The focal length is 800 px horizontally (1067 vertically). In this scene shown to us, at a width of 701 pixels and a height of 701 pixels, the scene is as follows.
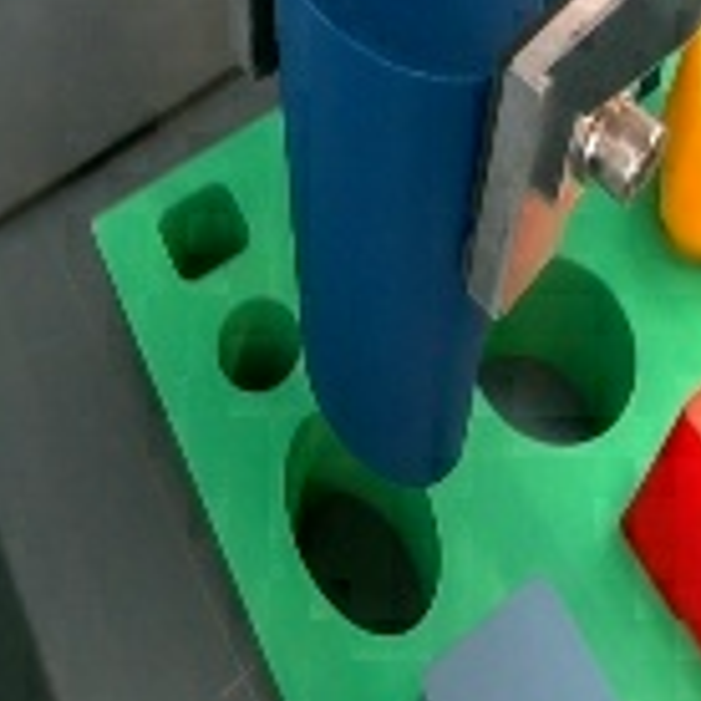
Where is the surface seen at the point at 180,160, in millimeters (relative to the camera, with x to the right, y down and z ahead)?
(-75, -63, 345)

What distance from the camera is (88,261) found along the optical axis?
0.324m

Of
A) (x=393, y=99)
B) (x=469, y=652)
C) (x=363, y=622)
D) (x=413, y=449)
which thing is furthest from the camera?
(x=363, y=622)

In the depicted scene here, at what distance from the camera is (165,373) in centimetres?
24.6

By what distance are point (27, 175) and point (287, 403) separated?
160 millimetres

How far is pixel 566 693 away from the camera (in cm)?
15.9

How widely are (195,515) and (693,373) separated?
168mm

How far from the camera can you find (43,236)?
329mm

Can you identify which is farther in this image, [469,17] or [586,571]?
[586,571]

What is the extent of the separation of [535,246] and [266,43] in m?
0.063

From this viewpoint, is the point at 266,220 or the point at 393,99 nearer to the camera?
the point at 393,99

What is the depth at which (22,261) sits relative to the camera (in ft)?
1.063

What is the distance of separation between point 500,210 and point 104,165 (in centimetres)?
25.8

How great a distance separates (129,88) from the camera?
13.43 inches

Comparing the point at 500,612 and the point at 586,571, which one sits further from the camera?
the point at 586,571

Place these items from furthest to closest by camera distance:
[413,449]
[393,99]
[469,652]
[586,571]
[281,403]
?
[281,403]
[586,571]
[413,449]
[469,652]
[393,99]

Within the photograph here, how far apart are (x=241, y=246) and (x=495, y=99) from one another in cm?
18.7

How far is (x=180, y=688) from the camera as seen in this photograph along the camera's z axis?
25.8 centimetres

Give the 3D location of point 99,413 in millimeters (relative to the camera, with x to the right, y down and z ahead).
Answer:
(-94, 18, 297)

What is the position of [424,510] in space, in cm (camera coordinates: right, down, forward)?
(2.2, 3.5, 23.8)

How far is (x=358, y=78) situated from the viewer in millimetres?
122

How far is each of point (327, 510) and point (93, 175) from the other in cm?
15.7

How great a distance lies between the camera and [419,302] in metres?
0.155
